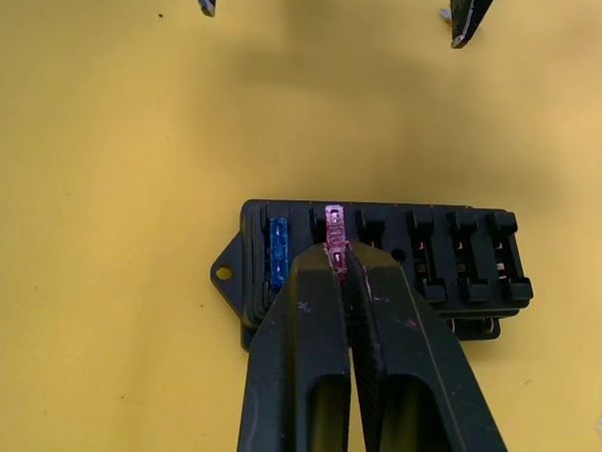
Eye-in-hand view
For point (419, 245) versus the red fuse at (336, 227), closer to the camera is the red fuse at (336, 227).
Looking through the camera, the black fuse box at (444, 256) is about 12cm away.
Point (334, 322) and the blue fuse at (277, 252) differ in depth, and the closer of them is point (334, 322).
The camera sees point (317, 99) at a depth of 16cm.
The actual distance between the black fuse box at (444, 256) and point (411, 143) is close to 6cm.
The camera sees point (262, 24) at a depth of 17cm.
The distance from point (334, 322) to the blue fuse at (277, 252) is 5cm.
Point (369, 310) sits 7cm from the camera.
